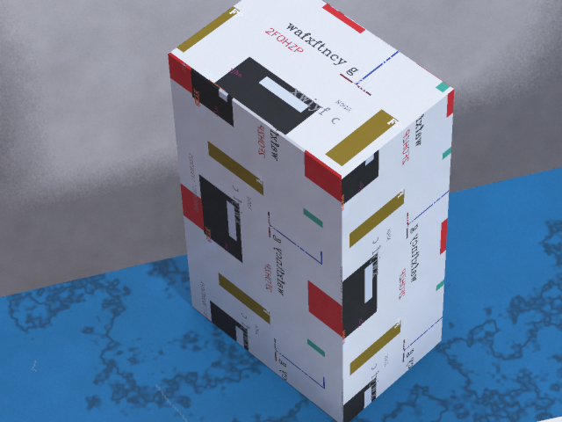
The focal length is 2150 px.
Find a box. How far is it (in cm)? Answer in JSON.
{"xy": [313, 195], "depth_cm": 81.3}
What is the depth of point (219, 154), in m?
0.851
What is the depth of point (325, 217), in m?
0.817
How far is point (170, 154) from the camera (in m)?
1.325
